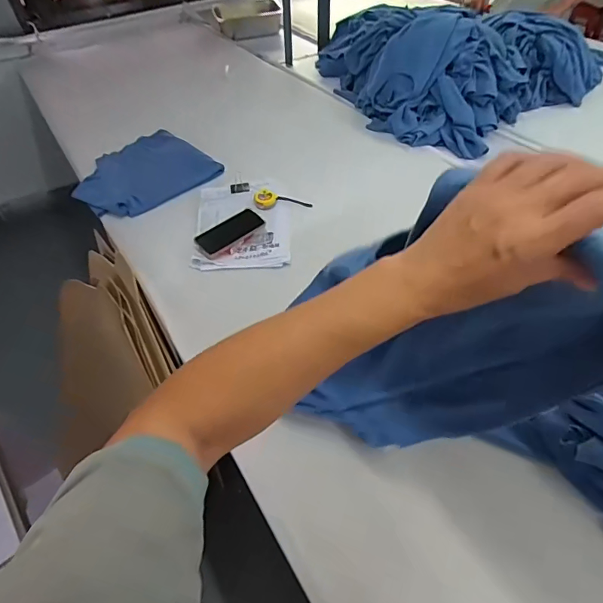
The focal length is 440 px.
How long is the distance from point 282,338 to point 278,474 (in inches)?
16.25

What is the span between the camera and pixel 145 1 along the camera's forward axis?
2060 mm

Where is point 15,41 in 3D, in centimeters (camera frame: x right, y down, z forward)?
(-121.8, -110.4, 183.9)

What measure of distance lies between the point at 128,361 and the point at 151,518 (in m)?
0.789

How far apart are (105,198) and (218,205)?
0.297 metres

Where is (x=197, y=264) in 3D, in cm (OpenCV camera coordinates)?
(-23.6, -8.2, 97.7)

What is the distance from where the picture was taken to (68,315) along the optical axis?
1.084 meters

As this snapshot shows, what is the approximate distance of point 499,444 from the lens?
65.6 centimetres

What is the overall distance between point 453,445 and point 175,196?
879 mm

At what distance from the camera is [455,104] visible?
1.244m

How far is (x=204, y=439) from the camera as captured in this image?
0.317 meters

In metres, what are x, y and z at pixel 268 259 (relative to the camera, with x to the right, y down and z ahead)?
(-0.076, -0.095, 0.997)

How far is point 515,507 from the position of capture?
62.4 centimetres

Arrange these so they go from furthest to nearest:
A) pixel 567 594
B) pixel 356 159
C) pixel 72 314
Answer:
pixel 356 159
pixel 72 314
pixel 567 594

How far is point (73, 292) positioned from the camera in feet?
3.516

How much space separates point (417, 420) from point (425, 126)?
2.959ft

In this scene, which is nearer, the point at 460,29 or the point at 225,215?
the point at 225,215

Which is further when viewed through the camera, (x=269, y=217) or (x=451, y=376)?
(x=269, y=217)

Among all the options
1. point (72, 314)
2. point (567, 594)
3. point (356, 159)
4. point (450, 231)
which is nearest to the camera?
point (450, 231)

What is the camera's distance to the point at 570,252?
0.315 m

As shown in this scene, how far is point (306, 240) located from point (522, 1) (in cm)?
170.5

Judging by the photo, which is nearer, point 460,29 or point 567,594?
point 567,594

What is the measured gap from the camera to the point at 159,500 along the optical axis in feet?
0.785
